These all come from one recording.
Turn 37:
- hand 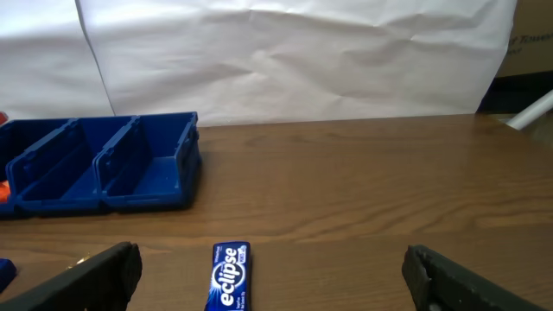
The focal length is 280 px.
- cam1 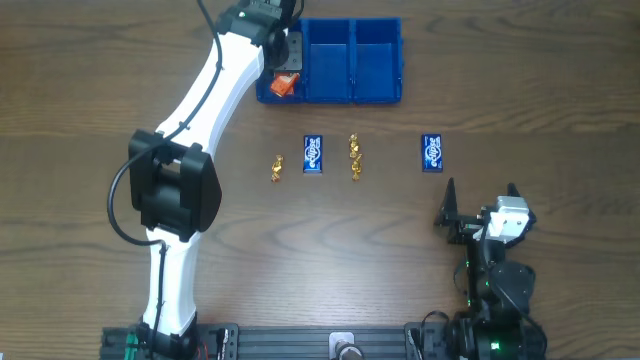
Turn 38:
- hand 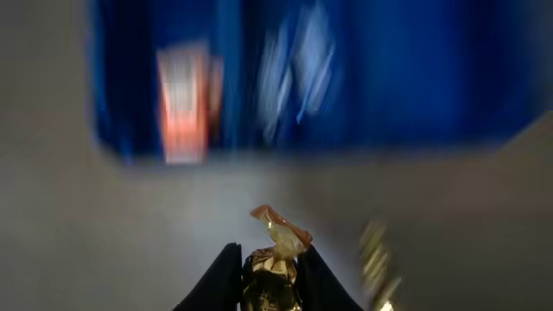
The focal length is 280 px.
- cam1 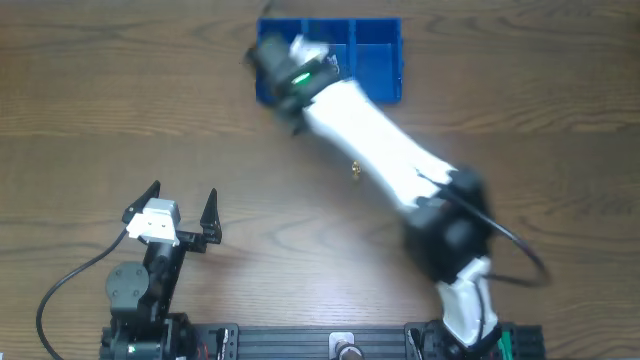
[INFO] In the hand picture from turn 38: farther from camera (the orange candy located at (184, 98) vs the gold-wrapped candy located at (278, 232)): The orange candy
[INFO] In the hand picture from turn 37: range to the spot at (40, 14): 484 mm
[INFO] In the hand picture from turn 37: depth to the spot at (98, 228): 351 mm
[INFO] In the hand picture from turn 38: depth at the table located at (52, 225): 254 mm
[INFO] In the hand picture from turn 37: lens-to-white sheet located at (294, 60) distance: 555 mm
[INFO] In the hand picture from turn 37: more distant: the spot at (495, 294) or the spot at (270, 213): The spot at (270, 213)
